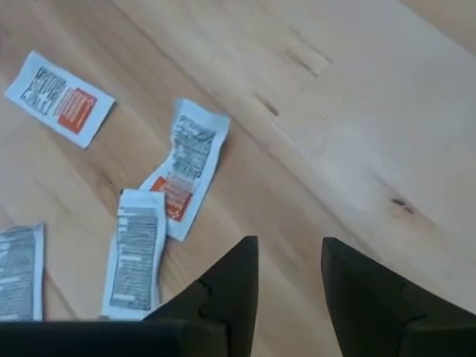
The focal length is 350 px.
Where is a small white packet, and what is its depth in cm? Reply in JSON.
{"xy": [69, 105], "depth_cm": 18.7}
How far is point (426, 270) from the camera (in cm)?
14.1
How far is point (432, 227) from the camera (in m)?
0.14
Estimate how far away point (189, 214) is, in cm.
16.3
